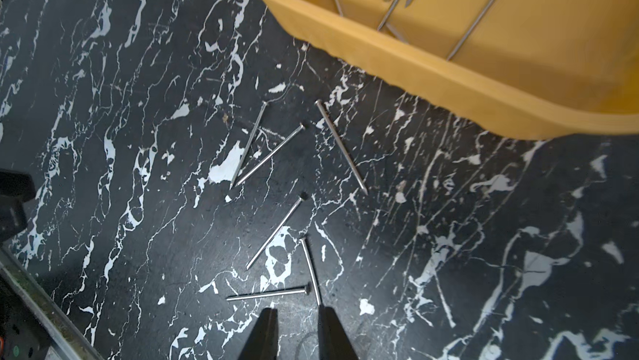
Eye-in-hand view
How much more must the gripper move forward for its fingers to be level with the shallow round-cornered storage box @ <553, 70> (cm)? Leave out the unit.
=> 9.2
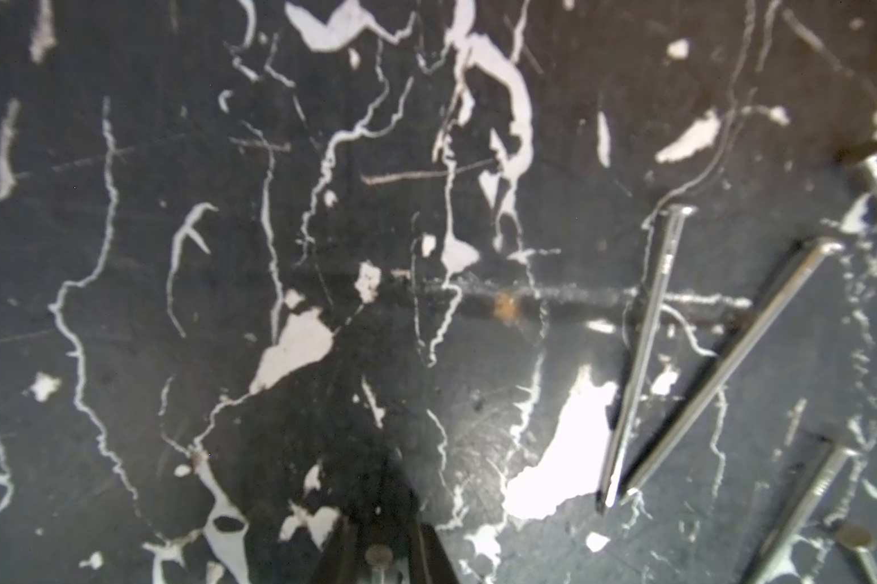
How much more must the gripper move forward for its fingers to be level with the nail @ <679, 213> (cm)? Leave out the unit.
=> 2.6
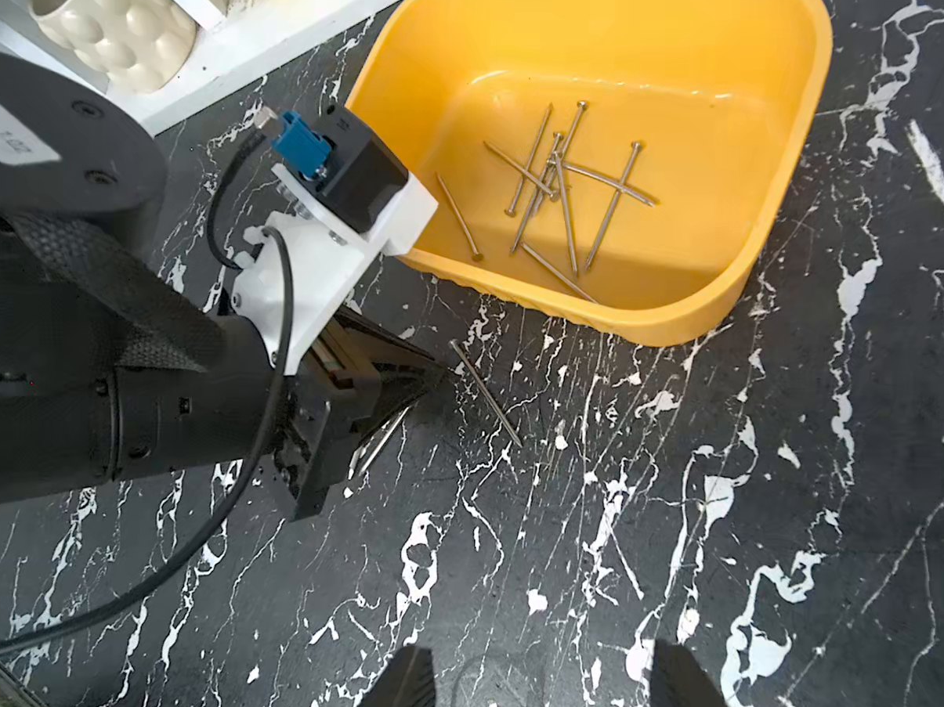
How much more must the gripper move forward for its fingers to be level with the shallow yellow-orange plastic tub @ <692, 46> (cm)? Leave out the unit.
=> 25.5
